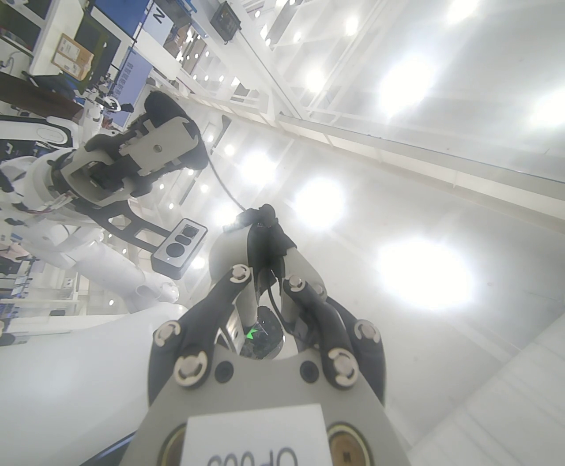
**Question:** What's the camera depth reading for pixel <464, 161>? No need to be exact.
**Answer:** I'd say 1.7 meters.

**Question:** How far is pixel <462, 77> from me, looking through this camera? No need to be exact.
**Answer:** Around 2.3 meters.

**Question:** what is distance between pixel <304, 17> and pixel <419, 152>
No need to be exact.
**Answer:** 4.2 meters or so.

**Question:** From where the camera is, is pixel <304, 17> the more distant one compared to pixel <463, 251>? True or false?
**Answer:** True

**Question:** Now determine: pixel <127, 284> or pixel <419, 152>, which is farther from the camera?
**Answer:** That's pixel <419, 152>.

**Question:** How far away from the viewer does pixel <95, 260> sit? No need to be exact.
**Answer:** 0.5 meters or so.

**Question:** Length of the straight line joining pixel <127, 284> and pixel <463, 251>? No need to be exact.
**Answer:** Somewhere around 2.6 meters.

